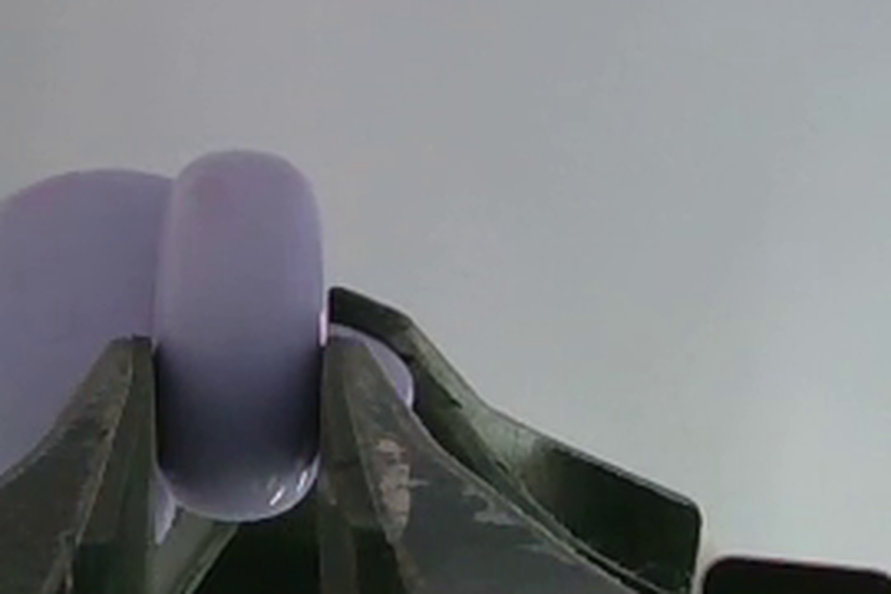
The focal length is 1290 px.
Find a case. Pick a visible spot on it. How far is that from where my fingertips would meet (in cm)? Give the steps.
Where the fingertips would meet: pixel (237, 352), depth: about 14.9 cm
Case: pixel (239, 321), depth: about 14.0 cm
Ahead = object depth - fingertip depth = 14.0 - 14.9 = -0.9 cm
Right of the fingertips: about 0.0 cm
Down from the fingertips: about -0.4 cm
Straight-line distance = sqrt(ahead^2 + right^2 + down^2) = sqrt((-0.9)^2 + 0.0^2 + (-0.4)^2) = 1.0 cm
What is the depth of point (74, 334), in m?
0.161
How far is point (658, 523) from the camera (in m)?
0.254
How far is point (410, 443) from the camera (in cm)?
10.7
